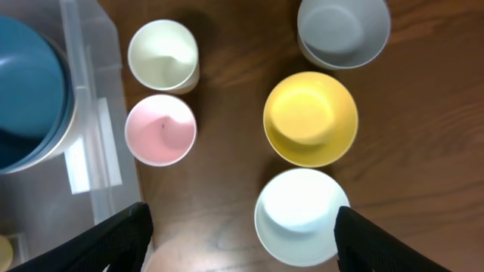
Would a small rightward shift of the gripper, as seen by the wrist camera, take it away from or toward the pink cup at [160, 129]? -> away from
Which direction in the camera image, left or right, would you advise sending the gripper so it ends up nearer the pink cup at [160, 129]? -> left
